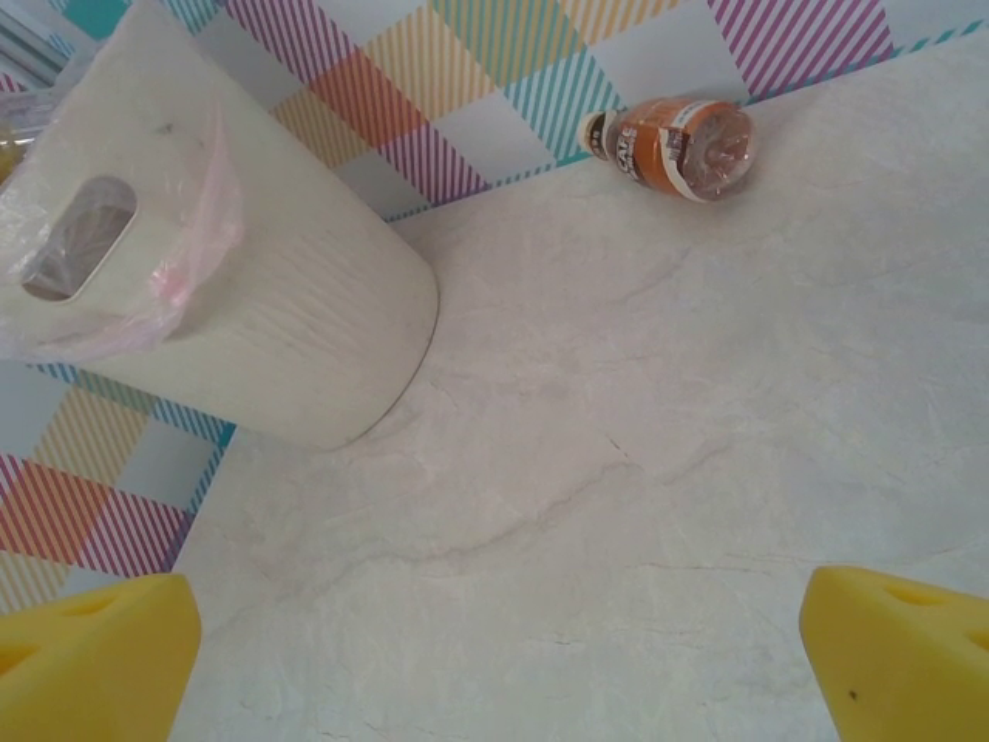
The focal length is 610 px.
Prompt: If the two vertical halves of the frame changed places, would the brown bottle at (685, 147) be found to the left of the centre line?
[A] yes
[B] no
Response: A

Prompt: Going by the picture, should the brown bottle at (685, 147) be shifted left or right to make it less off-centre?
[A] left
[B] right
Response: A

